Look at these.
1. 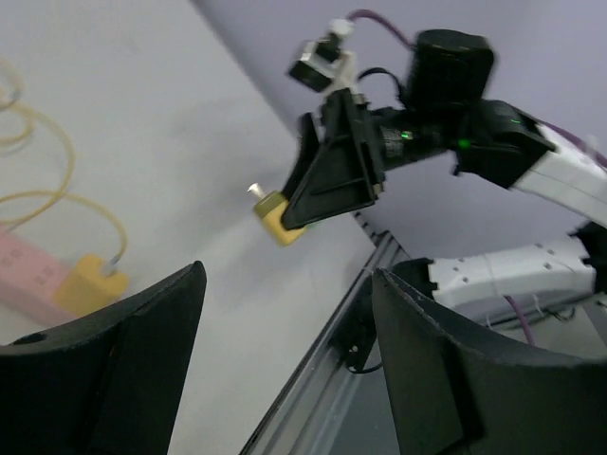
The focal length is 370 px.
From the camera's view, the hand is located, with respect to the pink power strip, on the right.
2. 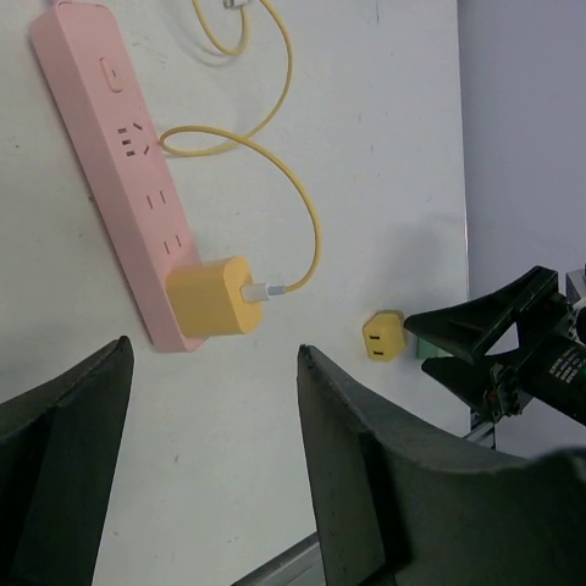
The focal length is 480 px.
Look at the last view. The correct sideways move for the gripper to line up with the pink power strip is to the left.
